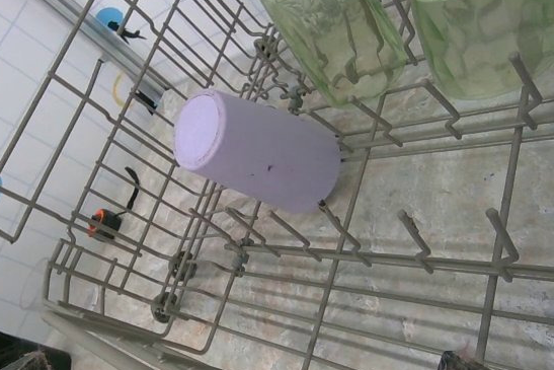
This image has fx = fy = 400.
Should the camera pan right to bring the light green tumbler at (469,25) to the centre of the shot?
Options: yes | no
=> yes
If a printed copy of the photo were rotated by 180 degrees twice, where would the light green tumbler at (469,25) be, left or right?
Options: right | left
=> right
